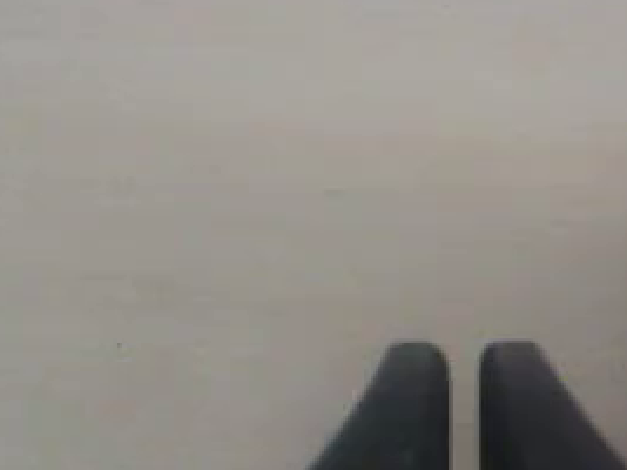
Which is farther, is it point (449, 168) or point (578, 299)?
point (449, 168)

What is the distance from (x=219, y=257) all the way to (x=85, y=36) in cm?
21.2

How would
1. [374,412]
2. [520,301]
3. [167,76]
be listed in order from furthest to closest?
1. [167,76]
2. [520,301]
3. [374,412]

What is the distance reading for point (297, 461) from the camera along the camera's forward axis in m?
0.34

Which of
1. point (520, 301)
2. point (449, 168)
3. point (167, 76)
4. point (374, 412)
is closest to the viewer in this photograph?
point (374, 412)

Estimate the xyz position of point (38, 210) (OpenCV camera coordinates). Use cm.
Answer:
(-10.3, -1.0, 45.8)

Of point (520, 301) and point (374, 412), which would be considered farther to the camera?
point (520, 301)

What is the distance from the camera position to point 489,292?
408 mm

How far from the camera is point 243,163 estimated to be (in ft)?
1.59

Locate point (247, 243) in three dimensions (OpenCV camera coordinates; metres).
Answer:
(-0.024, 0.003, 0.436)

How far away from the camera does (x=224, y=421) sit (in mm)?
357

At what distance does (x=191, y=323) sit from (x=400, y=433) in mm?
306

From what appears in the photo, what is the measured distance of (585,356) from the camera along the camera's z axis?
0.38 meters

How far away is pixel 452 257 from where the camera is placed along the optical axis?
427 mm

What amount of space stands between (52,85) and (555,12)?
0.27 m

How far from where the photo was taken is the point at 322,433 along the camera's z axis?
1.153ft

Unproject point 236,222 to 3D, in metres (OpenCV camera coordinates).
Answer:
(-0.029, -0.005, 0.448)

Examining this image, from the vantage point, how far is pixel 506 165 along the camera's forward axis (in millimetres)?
482

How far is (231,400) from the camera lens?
0.36 m

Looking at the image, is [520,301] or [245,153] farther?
[245,153]

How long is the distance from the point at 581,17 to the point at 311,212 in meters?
0.25

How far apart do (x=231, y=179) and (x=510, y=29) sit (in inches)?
8.14

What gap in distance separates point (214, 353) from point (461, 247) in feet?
0.34
